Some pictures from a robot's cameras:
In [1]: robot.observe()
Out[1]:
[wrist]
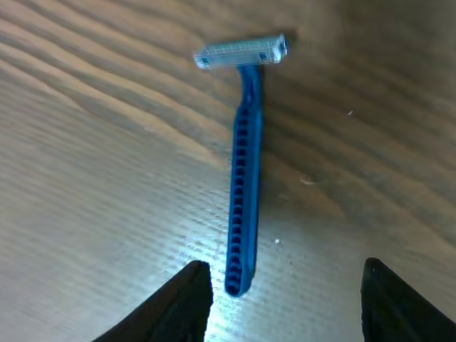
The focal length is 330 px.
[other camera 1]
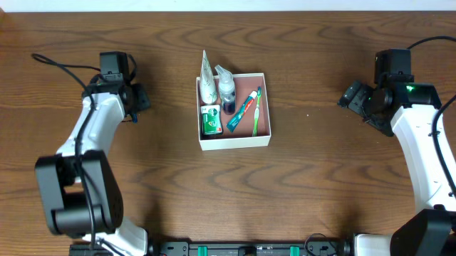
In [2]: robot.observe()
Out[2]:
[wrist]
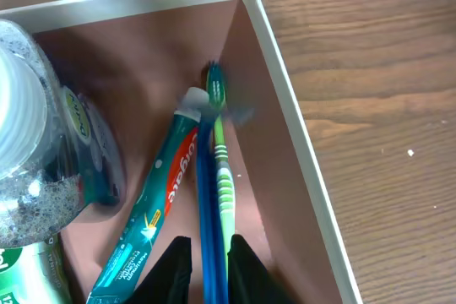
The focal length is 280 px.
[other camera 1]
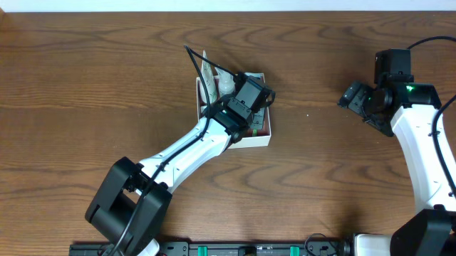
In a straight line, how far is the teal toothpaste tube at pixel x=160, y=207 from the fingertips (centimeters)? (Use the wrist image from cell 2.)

7.3

